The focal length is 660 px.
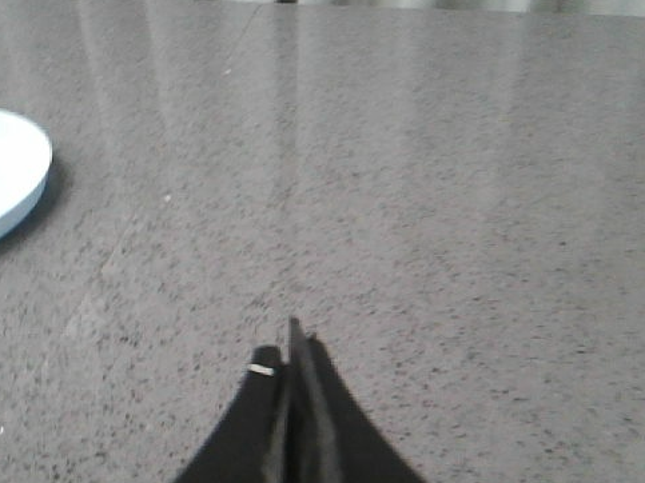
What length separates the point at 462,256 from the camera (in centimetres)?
35.1

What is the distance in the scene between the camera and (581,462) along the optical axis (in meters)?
0.254

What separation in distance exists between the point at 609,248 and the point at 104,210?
0.916 feet

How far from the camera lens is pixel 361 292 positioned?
0.325 metres

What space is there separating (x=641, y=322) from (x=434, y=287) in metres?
0.093

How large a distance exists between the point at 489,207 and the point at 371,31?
1.032 feet

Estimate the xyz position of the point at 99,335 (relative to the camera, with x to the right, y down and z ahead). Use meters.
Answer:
(-0.101, 0.042, 0.294)

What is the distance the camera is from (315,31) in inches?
25.11

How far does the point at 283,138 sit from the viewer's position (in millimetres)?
454

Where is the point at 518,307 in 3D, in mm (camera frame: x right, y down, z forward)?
(92, 31, 321)

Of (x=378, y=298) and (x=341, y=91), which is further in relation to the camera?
(x=341, y=91)

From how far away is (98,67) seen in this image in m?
0.549

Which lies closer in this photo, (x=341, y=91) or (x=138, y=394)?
(x=138, y=394)

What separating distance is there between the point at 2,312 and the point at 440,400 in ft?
0.663

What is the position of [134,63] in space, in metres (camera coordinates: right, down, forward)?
(-0.164, -0.155, 0.560)

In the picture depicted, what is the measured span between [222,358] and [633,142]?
33.1 centimetres

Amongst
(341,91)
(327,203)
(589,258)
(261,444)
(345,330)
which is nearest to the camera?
(261,444)

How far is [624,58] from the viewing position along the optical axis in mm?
592

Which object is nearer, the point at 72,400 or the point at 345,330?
the point at 72,400

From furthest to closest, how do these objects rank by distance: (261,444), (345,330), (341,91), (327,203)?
(341,91) → (327,203) → (345,330) → (261,444)

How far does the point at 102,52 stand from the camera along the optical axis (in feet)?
1.899

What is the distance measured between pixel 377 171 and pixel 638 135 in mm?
193

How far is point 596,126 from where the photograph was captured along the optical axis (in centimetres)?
48.2
